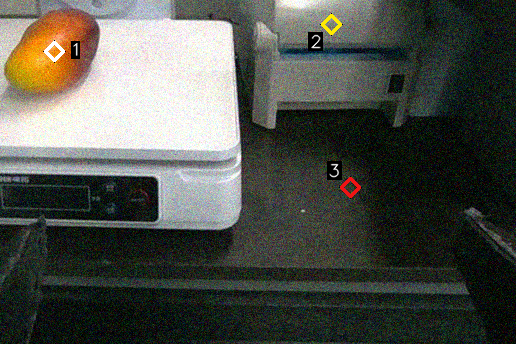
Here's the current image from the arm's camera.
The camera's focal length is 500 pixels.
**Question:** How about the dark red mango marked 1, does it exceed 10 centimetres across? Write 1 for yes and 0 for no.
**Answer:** 0

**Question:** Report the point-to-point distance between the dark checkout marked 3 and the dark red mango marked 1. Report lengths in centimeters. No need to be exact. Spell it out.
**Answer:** twenty-nine centimetres

